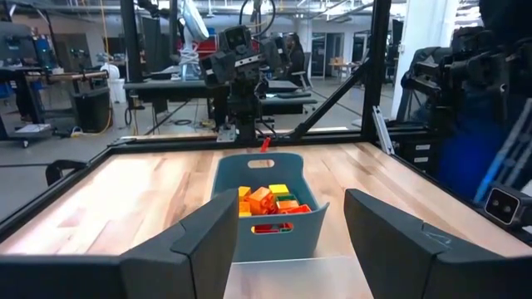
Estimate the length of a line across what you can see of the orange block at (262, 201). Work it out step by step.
Physical size ≈ 3.8 cm
Opposite edges: (250, 206), (273, 197)
Size in the image = √((273 - 250)² + (206 - 197)²) = 25 px
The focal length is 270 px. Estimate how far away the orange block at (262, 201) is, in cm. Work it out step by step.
Depth = focal length · physical size / size in the image = 270 · 3.8 / 25 = 41.0 cm
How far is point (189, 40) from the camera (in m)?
1.104
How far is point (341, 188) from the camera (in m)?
0.525
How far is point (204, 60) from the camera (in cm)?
53.6
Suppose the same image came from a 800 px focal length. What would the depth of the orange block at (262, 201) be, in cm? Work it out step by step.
Depth = focal length · physical size / size in the image = 800 · 3.8 / 25 = 121.6 cm
